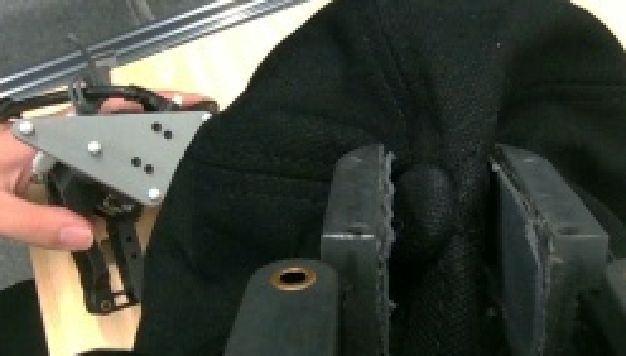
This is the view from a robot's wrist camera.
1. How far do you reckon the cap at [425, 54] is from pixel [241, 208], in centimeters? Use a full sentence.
The cap at [425, 54] and pixel [241, 208] sit about 6 cm from each other.
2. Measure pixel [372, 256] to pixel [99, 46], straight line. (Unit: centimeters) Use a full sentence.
The segment joining pixel [372, 256] and pixel [99, 46] has a length of 138 cm.
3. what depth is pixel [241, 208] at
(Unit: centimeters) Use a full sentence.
In this image, the depth of pixel [241, 208] is roughly 13 cm.
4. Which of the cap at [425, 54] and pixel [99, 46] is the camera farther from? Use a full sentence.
Out of the cap at [425, 54] and pixel [99, 46], the one further from the camera is pixel [99, 46].
